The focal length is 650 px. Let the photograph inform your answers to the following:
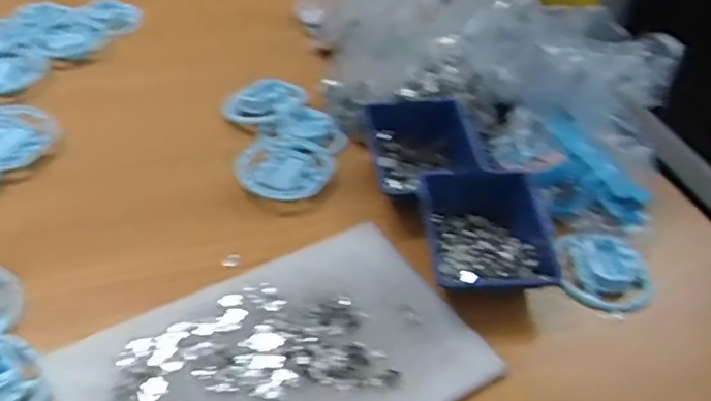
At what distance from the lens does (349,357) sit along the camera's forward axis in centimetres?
56.4

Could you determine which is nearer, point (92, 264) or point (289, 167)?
point (92, 264)

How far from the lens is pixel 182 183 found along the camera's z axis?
716mm

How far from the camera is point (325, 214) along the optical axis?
2.280 feet

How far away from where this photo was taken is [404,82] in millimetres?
808

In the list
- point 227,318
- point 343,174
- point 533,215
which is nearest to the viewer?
point 227,318

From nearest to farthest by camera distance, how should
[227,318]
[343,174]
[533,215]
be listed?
[227,318], [533,215], [343,174]

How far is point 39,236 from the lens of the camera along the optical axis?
2.139 ft

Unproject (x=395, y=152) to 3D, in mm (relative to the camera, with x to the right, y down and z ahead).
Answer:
(46, -55, 755)

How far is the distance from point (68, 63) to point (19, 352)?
1.545ft

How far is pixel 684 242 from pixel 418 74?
35.4 cm

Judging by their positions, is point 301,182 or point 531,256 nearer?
point 531,256

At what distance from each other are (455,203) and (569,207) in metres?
0.129

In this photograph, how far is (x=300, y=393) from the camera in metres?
0.538

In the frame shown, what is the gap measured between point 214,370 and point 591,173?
441mm

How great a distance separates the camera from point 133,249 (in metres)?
0.643

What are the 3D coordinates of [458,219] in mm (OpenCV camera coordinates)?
(105, 20, 668)

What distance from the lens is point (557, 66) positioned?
28.74 inches

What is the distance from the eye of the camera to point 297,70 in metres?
0.909

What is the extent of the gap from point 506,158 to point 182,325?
1.294 feet

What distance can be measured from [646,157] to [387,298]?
1.086 ft

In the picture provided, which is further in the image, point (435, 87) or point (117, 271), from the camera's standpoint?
point (435, 87)

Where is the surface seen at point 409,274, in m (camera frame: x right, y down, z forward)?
(0.053, 0.072, 0.641)
